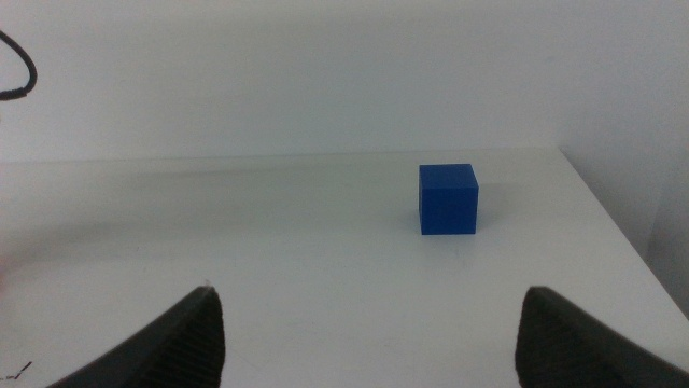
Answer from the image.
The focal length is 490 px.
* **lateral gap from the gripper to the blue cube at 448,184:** 8.6 cm right.
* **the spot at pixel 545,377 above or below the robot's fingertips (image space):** Below.
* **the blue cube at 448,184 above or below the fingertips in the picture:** Above.
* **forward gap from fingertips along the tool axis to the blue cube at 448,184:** 31.2 cm.
